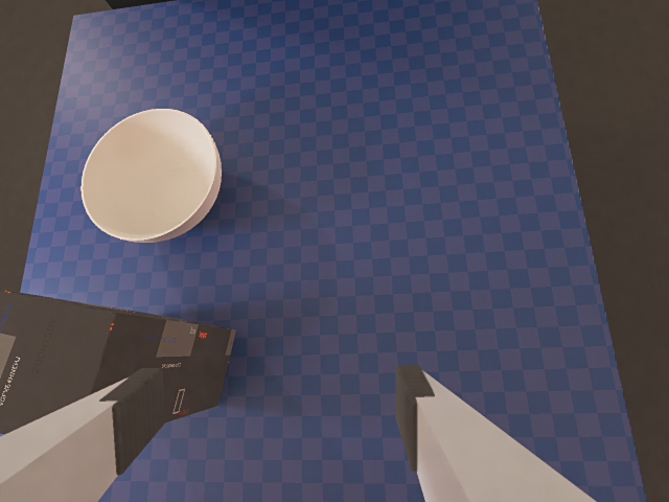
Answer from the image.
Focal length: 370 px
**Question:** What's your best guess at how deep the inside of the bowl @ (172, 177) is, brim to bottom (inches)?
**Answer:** 3

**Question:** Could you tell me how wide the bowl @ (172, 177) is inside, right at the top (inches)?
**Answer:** 7

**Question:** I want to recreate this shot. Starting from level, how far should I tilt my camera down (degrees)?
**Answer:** 73

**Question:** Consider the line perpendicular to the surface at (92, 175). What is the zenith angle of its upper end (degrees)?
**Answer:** 81

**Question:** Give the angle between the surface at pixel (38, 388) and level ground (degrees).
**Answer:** 0

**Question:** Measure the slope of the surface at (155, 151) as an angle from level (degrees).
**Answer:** 48

